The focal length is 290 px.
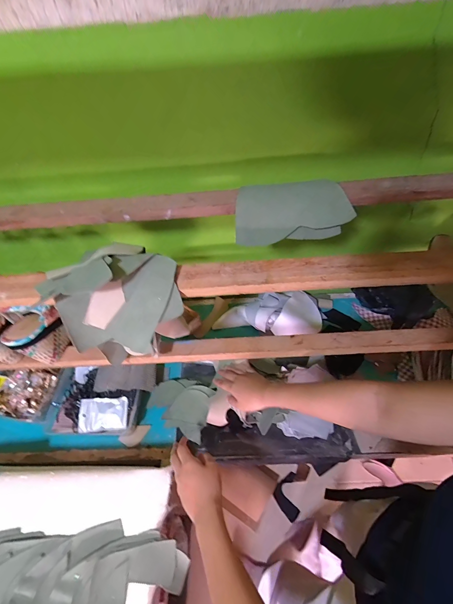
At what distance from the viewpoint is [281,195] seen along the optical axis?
17.79 inches

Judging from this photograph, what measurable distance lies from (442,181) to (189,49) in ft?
1.437

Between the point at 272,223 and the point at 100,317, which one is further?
the point at 272,223

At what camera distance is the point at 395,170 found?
0.618 m

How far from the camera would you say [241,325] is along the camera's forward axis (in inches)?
32.61

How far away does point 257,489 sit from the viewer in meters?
1.110

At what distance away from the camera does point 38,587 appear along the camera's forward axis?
0.432m

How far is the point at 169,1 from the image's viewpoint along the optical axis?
167 millimetres

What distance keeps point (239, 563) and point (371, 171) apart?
0.715 m

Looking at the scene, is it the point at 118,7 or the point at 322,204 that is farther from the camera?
the point at 322,204

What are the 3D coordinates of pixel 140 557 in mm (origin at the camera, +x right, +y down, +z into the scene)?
(-133, 394, 444)

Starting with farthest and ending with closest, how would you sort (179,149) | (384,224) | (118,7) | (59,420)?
(384,224) > (59,420) > (179,149) > (118,7)

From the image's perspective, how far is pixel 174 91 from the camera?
0.505 meters

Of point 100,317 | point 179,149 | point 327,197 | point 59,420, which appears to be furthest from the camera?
point 59,420

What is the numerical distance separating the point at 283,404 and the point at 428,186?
1.351 feet

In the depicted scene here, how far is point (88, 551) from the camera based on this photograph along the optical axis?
1.476ft

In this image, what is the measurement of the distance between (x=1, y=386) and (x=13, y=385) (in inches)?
1.09

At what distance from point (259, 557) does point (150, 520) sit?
796 mm

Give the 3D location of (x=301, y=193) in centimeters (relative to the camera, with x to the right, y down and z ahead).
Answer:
(11.8, -17.1, 45.3)

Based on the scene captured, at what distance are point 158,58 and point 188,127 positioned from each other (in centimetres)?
11.1

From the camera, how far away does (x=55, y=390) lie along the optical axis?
70.0 centimetres

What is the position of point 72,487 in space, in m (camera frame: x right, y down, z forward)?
(-0.265, 0.318, 0.495)

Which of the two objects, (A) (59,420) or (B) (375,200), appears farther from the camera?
(A) (59,420)
